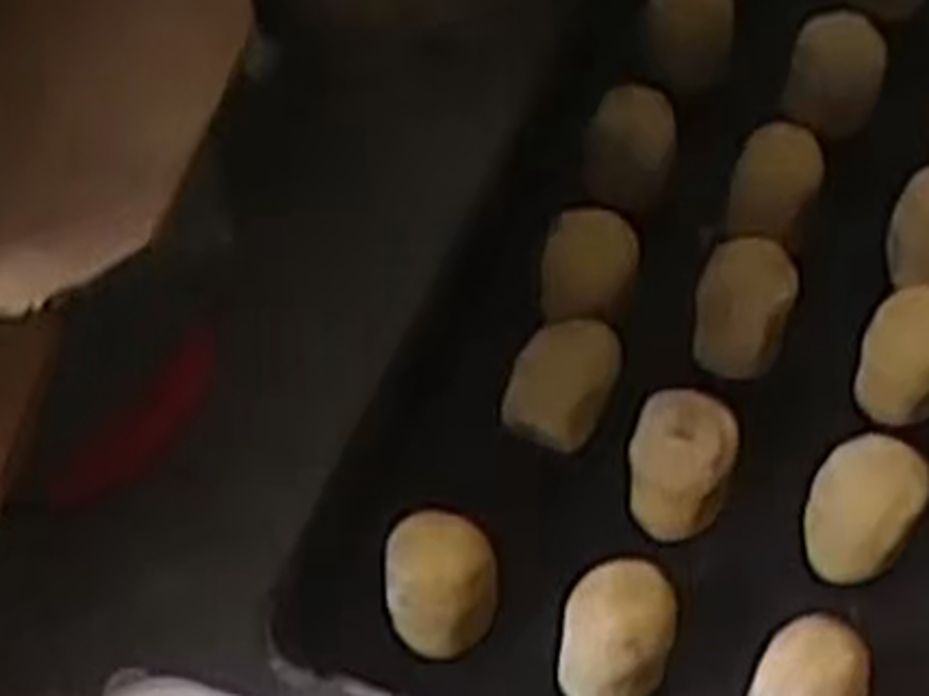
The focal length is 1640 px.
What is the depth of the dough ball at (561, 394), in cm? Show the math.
Opposite edges: (592, 319), (535, 443)
True size ≈ 5.7 cm
Apparent size = sqrt((592 - 535)^2 + (443 - 319)^2) = 136 px
Depth = focal length * true size / apparent size = 1640 * 5.7 / 136 = 68.7 cm
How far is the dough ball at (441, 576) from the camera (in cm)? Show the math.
Opposite edges: (439, 509), (439, 661)
True size ≈ 5.8 cm
Apparent size = 661 - 509 = 152 px
Depth = focal length * true size / apparent size = 1640 * 5.8 / 152 = 62.6 cm
